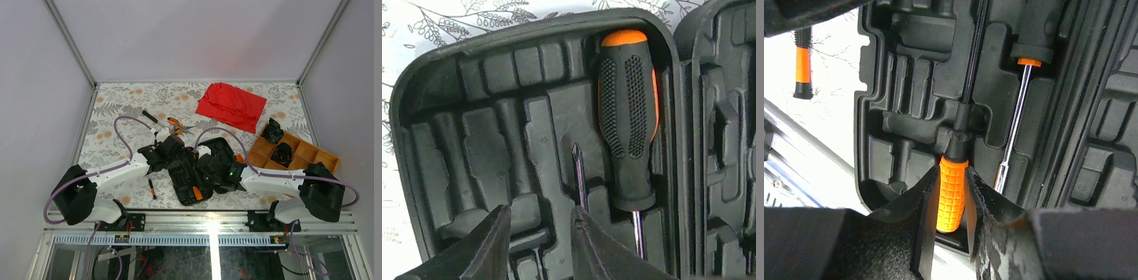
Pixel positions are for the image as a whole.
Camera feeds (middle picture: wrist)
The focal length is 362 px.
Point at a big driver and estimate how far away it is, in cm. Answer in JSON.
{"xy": [627, 122], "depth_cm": 18.0}
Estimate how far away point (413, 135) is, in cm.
15.7
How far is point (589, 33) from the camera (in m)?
0.180
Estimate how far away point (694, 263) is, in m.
0.230
